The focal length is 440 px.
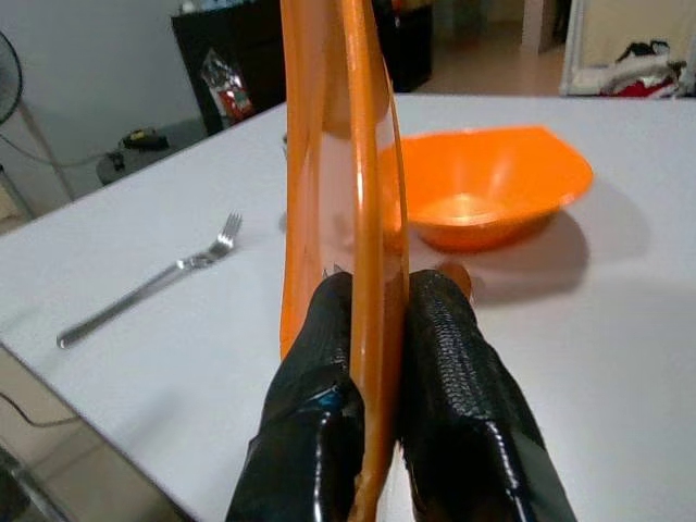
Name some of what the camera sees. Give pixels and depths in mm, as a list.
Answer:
- orange plastic bowl (479, 185): 397 mm

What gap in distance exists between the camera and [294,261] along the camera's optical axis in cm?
21.4

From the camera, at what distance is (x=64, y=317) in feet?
1.22

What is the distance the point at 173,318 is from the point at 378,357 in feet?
1.02

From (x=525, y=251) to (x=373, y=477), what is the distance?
304mm

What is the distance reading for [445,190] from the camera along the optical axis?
402mm

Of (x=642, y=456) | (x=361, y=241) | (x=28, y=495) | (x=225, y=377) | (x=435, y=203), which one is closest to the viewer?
(x=361, y=241)

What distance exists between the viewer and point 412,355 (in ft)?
0.23

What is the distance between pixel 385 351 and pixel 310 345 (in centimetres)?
1.1

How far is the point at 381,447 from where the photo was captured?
64 millimetres

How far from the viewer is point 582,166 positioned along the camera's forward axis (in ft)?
1.06

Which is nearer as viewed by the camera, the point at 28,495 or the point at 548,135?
the point at 548,135

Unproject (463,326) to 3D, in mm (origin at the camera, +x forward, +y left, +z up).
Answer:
(70, -19, -11)

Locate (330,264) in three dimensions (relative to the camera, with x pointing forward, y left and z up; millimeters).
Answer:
(151, 6, -3)

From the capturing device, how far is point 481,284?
31.5 centimetres

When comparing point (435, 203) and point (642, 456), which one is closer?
point (642, 456)

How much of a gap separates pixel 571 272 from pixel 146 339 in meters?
0.31

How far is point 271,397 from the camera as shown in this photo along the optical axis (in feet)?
0.21
